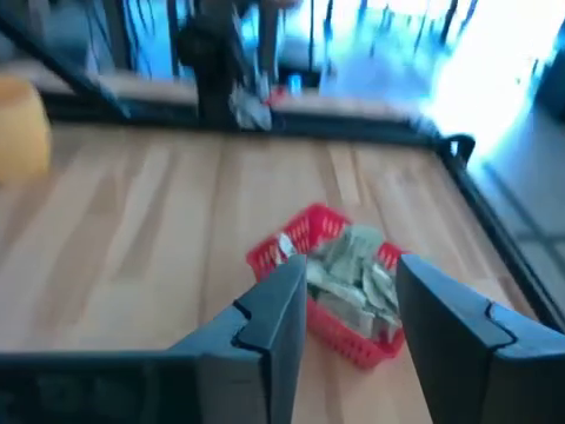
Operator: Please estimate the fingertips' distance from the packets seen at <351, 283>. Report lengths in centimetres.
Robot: around 23.4 cm
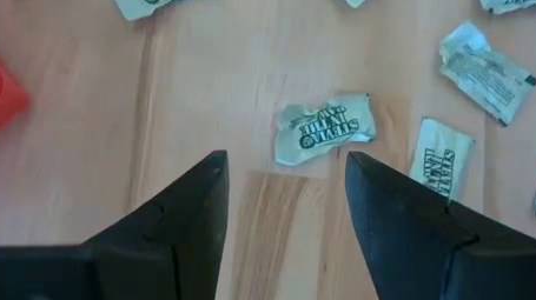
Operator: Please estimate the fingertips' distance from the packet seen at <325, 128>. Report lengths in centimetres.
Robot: around 9.1 cm
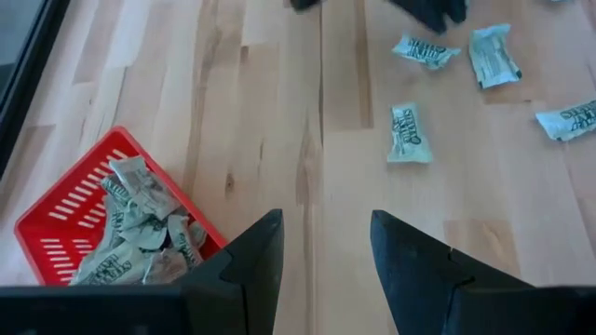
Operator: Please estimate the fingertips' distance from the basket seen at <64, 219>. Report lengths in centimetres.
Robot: around 25.3 cm
